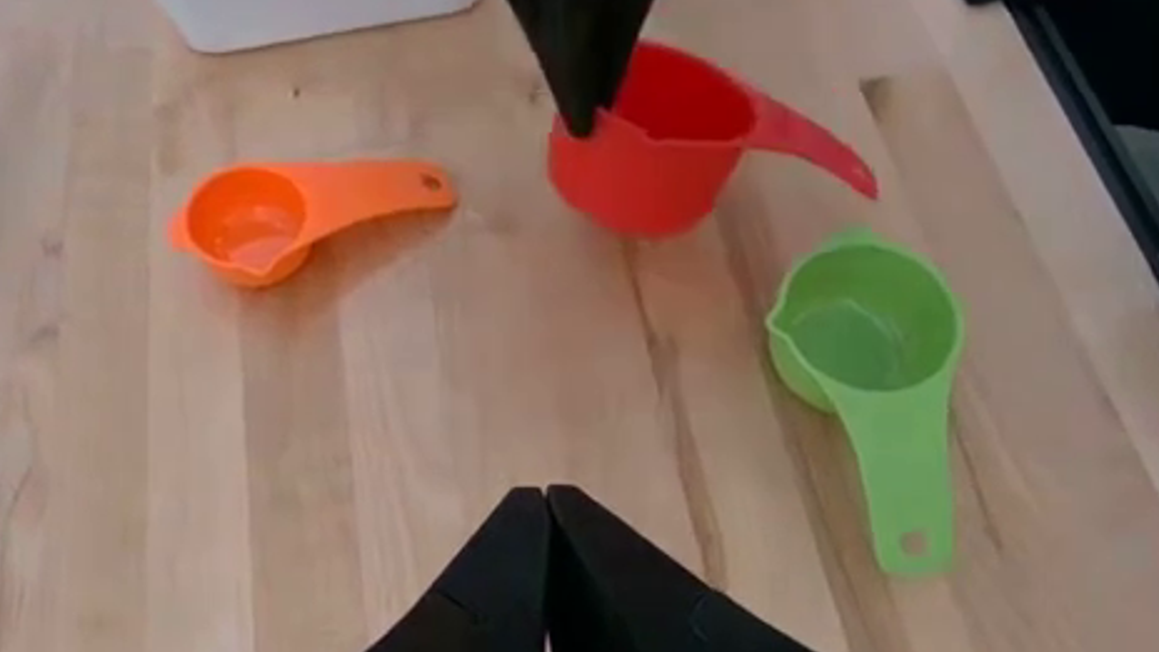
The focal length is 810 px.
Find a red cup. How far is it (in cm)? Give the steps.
Pixel: (640, 173)
Edge pixels: (673, 234), (753, 90)
Size in pixels = sqrt((753 - 673)^2 + (234 - 90)^2) = 165 px
True size ≈ 6.5 cm
Depth = focal length * true size / size in pixels = 810 * 6.5 / 165 = 31.9 cm
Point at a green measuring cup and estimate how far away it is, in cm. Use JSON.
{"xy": [863, 321], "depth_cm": 35.6}
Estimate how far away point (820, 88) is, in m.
0.416
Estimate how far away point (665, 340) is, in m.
0.368
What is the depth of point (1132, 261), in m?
0.365
